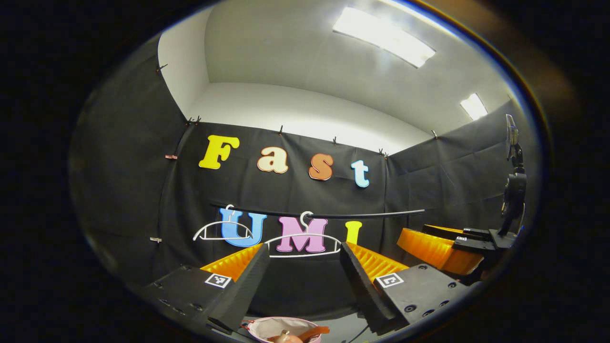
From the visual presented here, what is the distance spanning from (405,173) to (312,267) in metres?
1.09

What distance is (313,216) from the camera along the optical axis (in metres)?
0.51

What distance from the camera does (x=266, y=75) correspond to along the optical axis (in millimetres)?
1920

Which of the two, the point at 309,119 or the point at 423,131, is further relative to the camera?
the point at 423,131

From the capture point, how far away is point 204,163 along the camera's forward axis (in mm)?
971

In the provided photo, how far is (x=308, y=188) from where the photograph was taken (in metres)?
1.12

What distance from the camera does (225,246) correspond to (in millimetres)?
791

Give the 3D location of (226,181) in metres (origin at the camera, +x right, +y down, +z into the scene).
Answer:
(-0.550, 0.057, 0.976)

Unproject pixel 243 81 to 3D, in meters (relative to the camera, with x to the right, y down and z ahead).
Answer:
(-1.076, -1.853, 2.047)

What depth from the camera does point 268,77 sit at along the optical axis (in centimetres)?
197.0

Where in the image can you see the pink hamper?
(279, 327)

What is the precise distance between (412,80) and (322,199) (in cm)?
233.2

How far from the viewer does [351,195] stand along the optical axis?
1149mm

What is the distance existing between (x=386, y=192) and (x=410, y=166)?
1.071 ft

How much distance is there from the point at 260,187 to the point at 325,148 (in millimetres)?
685

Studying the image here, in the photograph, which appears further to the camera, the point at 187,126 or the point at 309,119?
the point at 309,119

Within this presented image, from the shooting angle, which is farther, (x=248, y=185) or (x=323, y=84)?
(x=323, y=84)

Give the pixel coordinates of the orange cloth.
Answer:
(312,332)

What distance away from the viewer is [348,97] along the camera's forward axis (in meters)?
2.18
